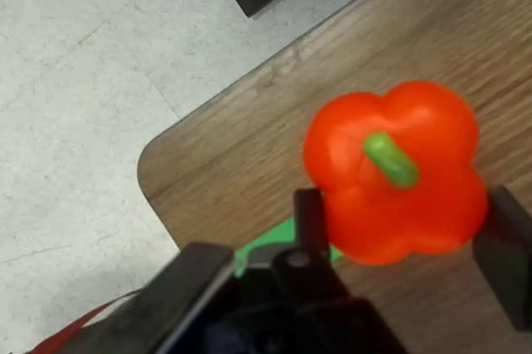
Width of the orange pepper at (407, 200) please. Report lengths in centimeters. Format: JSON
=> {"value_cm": 4.0}
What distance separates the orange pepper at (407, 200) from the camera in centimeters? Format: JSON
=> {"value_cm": 15.0}
